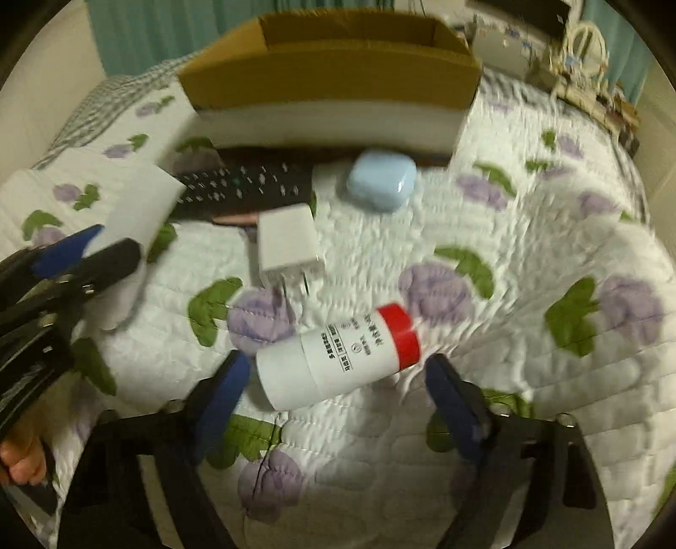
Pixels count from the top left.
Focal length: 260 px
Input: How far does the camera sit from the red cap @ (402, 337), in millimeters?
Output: I'd say 113 millimeters.
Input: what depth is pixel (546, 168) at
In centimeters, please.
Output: I'd say 19.2 centimeters.
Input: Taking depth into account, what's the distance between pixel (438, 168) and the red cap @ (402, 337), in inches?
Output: Around 6.2 inches, point to point.
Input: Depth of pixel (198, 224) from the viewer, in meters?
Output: Roughly 0.181 meters.
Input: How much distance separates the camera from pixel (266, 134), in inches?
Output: That's 6.8 inches.
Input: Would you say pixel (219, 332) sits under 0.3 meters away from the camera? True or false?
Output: true
